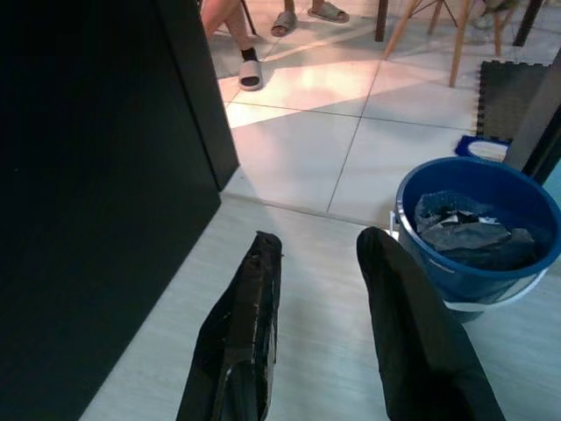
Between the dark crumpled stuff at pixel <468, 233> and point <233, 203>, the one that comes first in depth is the dark crumpled stuff at pixel <468, 233>.
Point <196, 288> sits 0.916 m from the camera.
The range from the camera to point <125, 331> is 0.810 m.
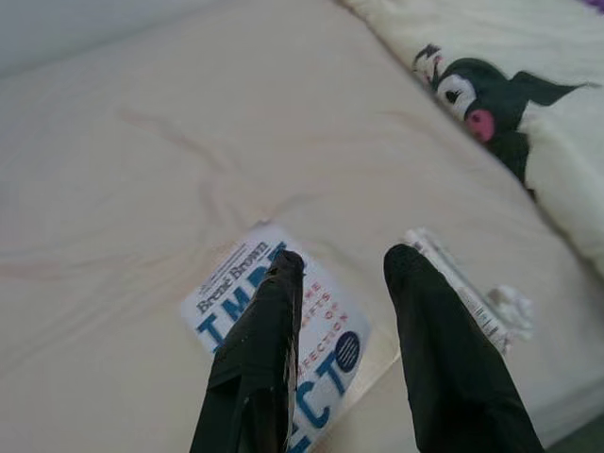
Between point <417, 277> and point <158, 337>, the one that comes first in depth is point <417, 277>.
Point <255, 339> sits 0.068 m from the camera.
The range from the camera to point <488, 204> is 0.429 m.
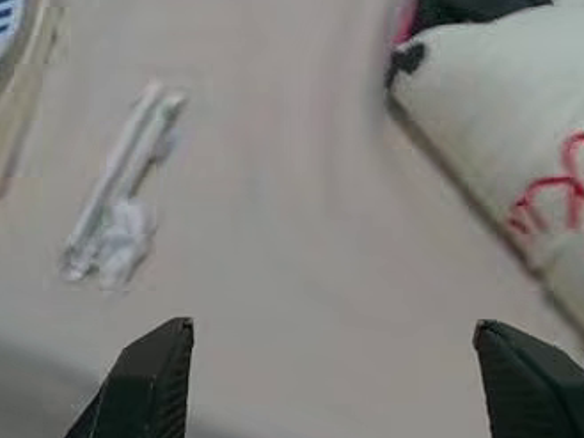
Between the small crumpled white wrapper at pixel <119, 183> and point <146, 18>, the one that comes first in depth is the small crumpled white wrapper at pixel <119, 183>.
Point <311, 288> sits 0.402 m from the camera.
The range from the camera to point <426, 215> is 0.418 m.
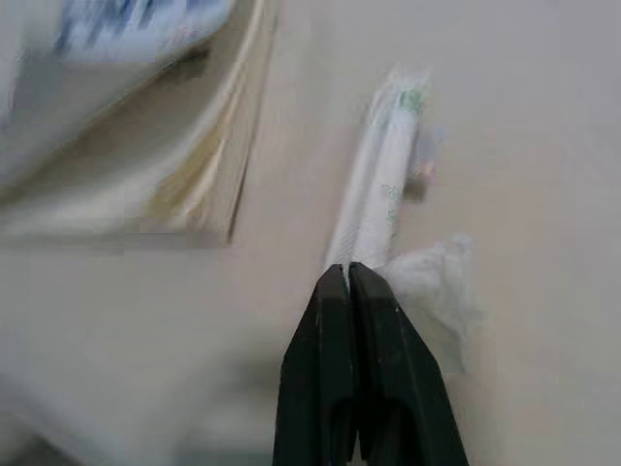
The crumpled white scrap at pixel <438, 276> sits 0.104 m from the camera.
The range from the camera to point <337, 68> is 0.186 m.
